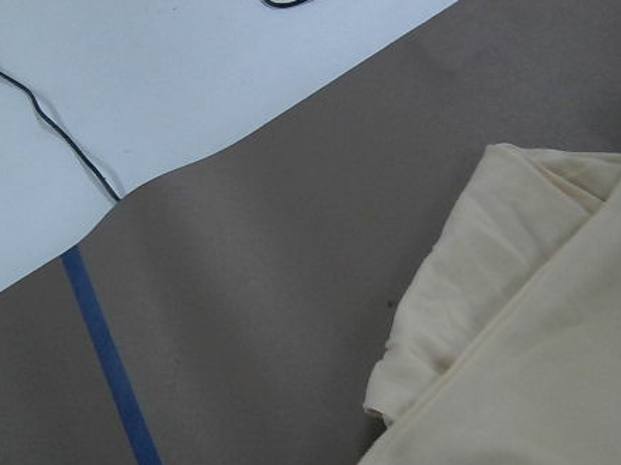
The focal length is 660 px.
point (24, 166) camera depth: 50.8 cm
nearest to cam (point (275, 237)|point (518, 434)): point (518, 434)
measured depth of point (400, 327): 25.5 cm
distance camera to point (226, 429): 26.8 cm
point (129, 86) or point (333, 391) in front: point (333, 391)
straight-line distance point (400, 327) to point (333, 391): 3.9 cm
